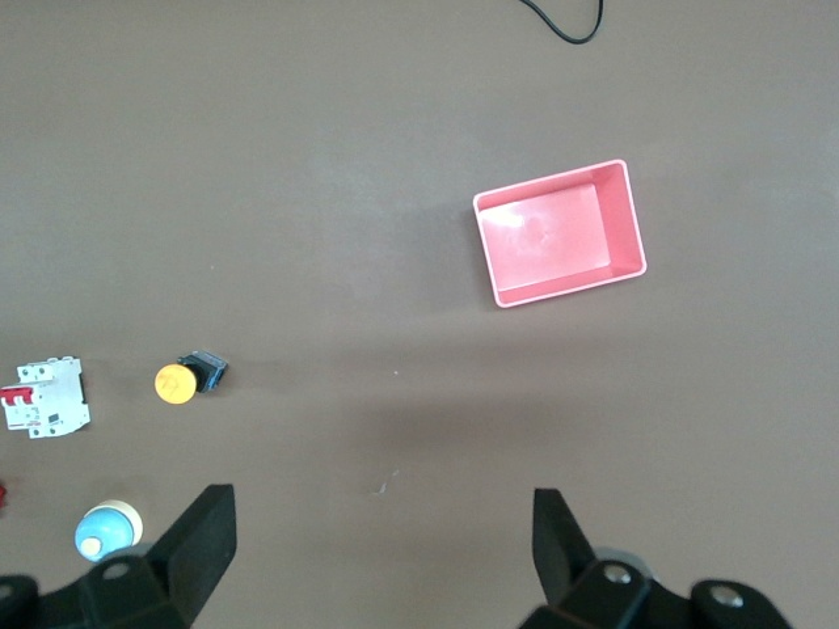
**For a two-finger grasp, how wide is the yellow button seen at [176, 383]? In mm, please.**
Close to 38 millimetres.

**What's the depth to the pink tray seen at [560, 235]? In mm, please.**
Its depth is about 534 millimetres.

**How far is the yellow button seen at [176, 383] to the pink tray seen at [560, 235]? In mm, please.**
411 millimetres or so.

